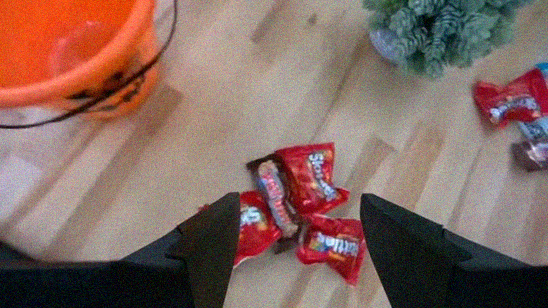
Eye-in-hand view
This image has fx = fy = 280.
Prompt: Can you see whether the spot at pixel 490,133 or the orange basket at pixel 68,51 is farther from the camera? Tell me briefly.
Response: The spot at pixel 490,133 is further.

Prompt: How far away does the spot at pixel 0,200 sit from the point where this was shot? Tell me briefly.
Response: I'd estimate 25.7cm.

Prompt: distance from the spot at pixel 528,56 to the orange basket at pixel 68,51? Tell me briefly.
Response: The distance is about 55.6cm.

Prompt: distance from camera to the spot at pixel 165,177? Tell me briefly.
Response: Somewhere near 28.2cm.

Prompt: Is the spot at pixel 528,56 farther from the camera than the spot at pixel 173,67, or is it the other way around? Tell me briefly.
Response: The spot at pixel 528,56.

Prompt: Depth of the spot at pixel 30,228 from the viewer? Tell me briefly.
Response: Estimated at 25.7cm.

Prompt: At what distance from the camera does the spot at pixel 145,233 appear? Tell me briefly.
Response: 27.1cm from the camera.

